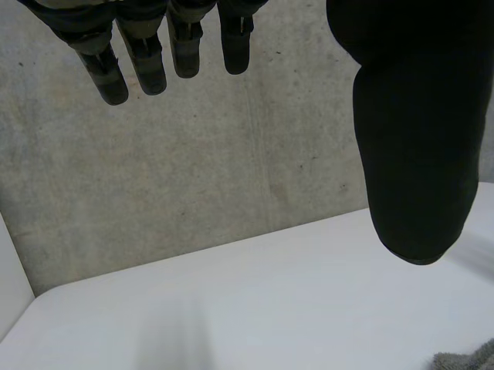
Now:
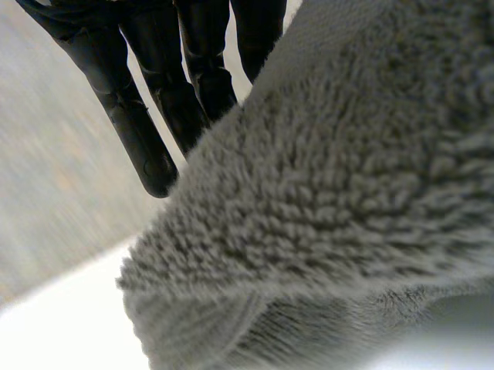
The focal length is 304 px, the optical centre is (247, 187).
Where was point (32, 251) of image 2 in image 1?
[98, 249]
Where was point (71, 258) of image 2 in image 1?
[122, 260]
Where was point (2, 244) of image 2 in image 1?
[81, 239]
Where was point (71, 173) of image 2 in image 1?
[139, 200]
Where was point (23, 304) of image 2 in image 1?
[84, 285]
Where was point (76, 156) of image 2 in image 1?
[146, 189]
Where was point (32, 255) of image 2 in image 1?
[97, 251]
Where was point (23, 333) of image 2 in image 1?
[84, 312]
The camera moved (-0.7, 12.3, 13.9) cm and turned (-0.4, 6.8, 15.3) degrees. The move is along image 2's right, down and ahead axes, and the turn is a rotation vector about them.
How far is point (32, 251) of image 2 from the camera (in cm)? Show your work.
Same point in image 1: (98, 249)
Lens distortion: small
With the camera's turn undone = (98, 249) rotated by (0.4, -6.8, -15.3) degrees = (75, 295)
Disparity in y = 295 − 251 = 44 px
Pixels from centre = 295 − 187 = 108 px
Depth = (focal length × move down − pixels from centre × move ahead) ÷ disparity = (304 × 12.3 − 108 × 13.9) ÷ 44 = (3739.2 − 1501.2) ÷ 44 = 2238 ÷ 44 = 50.9 cm
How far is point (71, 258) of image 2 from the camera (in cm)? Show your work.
Same point in image 1: (122, 260)
Lens distortion: small
With the camera's turn undone = (122, 260) rotated by (0.4, -6.8, -15.3) degrees = (104, 299)
Disparity in y = 299 − 258 = 41 px
Pixels from centre = 299 − 187 = 112 px
Depth = (focal length × move down − pixels from centre × move ahead) ÷ disparity = (304 × 12.3 − 112 × 13.9) ÷ 41 = (3739.2 − 1556.8) ÷ 41 = 2182.4 ÷ 41 = 53.2 cm
